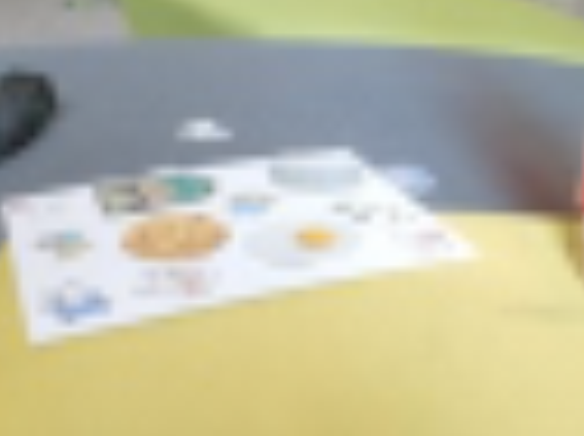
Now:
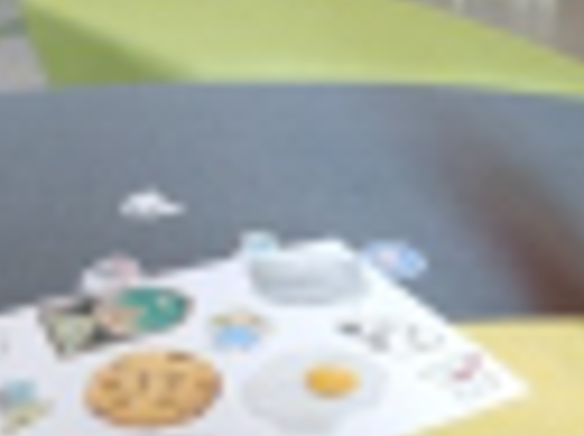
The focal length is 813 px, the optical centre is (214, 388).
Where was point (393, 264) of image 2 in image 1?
[405, 180]
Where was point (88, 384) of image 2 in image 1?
[125, 233]
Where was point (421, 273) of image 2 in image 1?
[430, 188]
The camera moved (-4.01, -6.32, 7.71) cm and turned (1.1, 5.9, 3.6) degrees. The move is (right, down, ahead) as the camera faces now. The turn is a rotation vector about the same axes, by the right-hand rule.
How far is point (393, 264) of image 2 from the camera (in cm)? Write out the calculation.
Same point in image 1: (405, 180)
Lens distortion: too large to triangulate
Depth by eye: about 47.1 cm
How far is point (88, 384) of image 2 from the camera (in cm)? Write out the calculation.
Same point in image 1: (125, 233)
Lens distortion: small
Without the rotation = (125, 233) rotated by (-1.1, -5.9, -3.6) degrees = (30, 255)
Shift in y = 255 - 384 = -129 px
Pixels from centre = 255 - 388 = -133 px
Depth = (focal length * move down - pixels from centre * move ahead) / shift = (813 * (-6.32) - (-133) * 7.71) / (-129) = (-5138.16 - (-1025.43)) / (-129) = -4112.73 / (-129) = 31.9 cm
